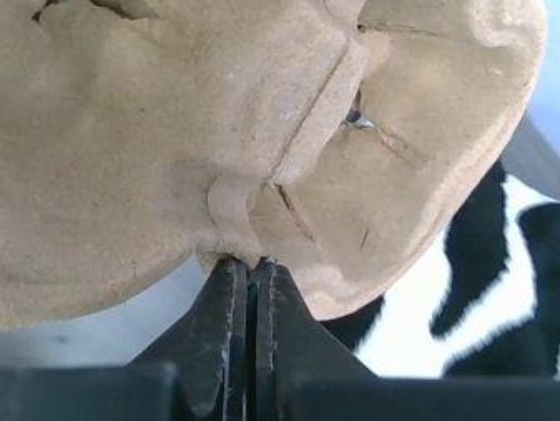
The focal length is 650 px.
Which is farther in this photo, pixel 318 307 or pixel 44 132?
pixel 318 307

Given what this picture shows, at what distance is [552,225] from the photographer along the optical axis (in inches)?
14.73

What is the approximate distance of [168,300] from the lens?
0.403 m

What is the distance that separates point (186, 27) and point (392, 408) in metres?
0.094

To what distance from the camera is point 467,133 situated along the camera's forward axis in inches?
5.70

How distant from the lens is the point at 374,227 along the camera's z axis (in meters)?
0.154

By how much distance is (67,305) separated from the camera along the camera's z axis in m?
0.119

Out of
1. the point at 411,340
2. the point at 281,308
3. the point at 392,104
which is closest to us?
the point at 281,308

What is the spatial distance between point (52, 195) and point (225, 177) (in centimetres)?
3.2

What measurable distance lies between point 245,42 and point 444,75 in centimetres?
5.0

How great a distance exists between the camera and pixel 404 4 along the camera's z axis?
0.430ft

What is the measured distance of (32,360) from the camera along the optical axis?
372 mm

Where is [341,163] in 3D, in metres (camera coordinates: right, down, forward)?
(0.015, -0.011, 0.155)

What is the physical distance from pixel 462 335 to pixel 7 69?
0.891 feet

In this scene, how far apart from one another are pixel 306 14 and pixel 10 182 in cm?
6.0

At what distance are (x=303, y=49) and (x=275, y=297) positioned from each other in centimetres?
4.6

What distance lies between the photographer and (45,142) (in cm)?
11.6

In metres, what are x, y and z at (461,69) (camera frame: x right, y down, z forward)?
(0.039, -0.031, 0.141)

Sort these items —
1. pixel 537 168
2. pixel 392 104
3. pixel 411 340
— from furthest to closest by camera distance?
pixel 537 168, pixel 411 340, pixel 392 104

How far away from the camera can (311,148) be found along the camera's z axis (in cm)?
13.2

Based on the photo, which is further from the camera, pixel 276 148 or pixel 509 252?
pixel 509 252

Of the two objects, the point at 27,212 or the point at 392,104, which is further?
the point at 392,104

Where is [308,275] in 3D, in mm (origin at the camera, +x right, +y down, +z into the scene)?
(6, 15, 150)
